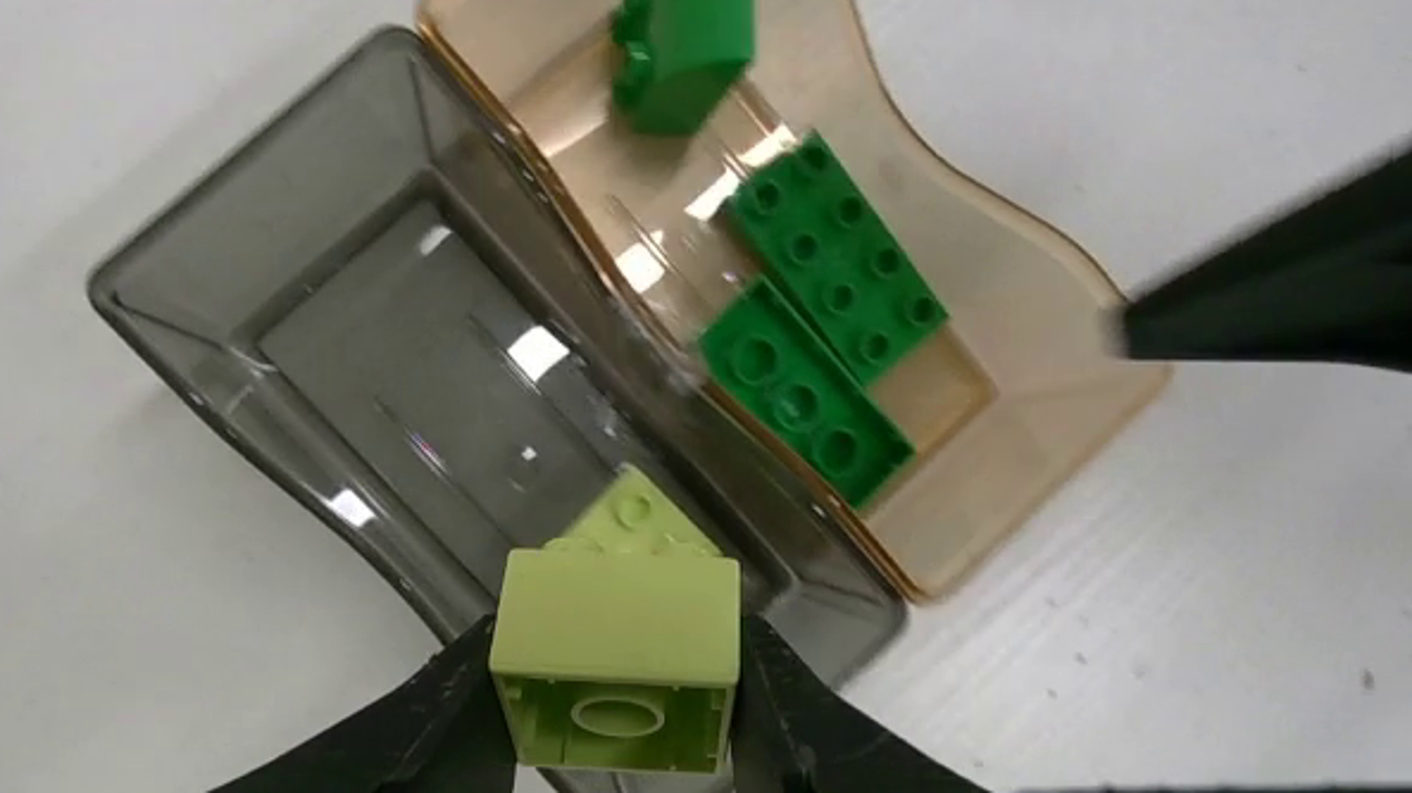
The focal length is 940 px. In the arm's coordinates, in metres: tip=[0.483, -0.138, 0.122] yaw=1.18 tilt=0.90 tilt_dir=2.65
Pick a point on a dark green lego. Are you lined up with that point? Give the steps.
Dark green lego: pixel (684, 25)
Going straight down, the gripper lands at: (620, 633)
Error right in the picture ~ 0.019 m
Error up in the picture ~ 0.127 m
Picture right, in the arm's axes = (cos(yaw), sin(yaw)) = (cos(1.18), sin(1.18)) = (0.381, 0.925)
Picture up, in the arm's axes = (-sin(yaw), cos(yaw)) = (-0.925, 0.381)
Move = error right * picture right + error up * picture up = 0.019 * (0.381, 0.925) + 0.127 * (-0.925, 0.381) = (-0.110, 0.066) m
New position = tip + move = (0.483, -0.138) + (-0.110, 0.066) = (0.373, -0.072) m
Distance to move = sqrt((-0.110)**2 + 0.066**2) = 0.128 m
Lined up (within 0.02 m)? 0.128 >= 0.02, so no
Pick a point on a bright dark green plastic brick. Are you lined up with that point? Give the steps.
Bright dark green plastic brick: pixel (801, 210)
Going straight down, the gripper lands at: (620, 633)
Error right in the picture ~ 0.055 m
Error up in the picture ~ 0.100 m
Picture right, in the arm's axes = (cos(yaw), sin(yaw)) = (cos(1.18), sin(1.18)) = (0.381, 0.925)
Picture up, in the arm's axes = (-sin(yaw), cos(yaw)) = (-0.925, 0.381)
Move = error right * picture right + error up * picture up = 0.055 * (0.381, 0.925) + 0.100 * (-0.925, 0.381) = (-0.072, 0.089) m
New position = tip + move = (0.483, -0.138) + (-0.072, 0.089) = (0.411, -0.049) m
Distance to move = sqrt((-0.072)**2 + 0.089**2) = 0.114 m
Lined up (within 0.02 m)? 0.114 >= 0.02, so no
